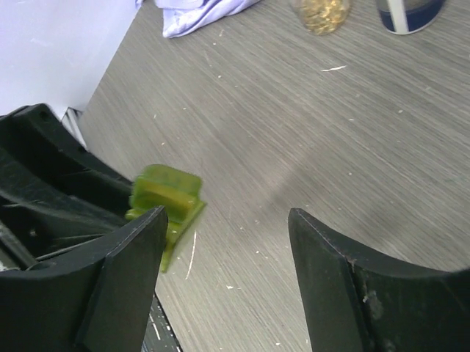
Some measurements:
Relative to where the hand is now, is the lavender garment @ 180,22 left or right? left
i need the depth for the lavender garment @ 180,22 44.0 cm
